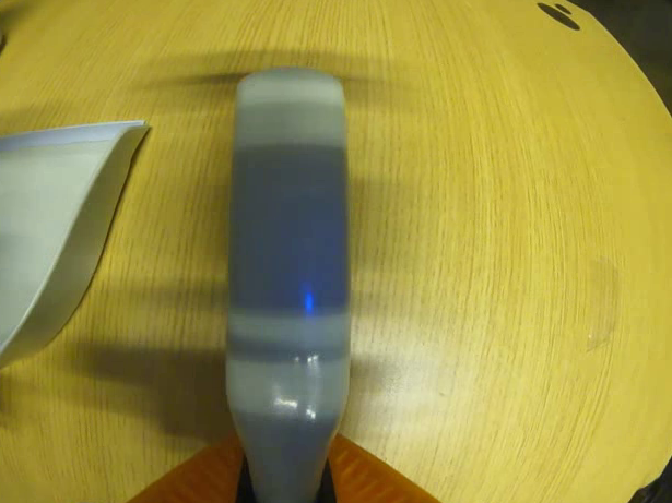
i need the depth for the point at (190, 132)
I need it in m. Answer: 0.144
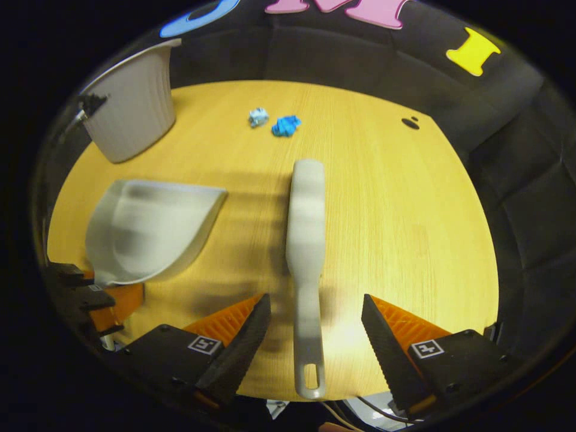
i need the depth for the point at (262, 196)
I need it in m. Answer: 0.251
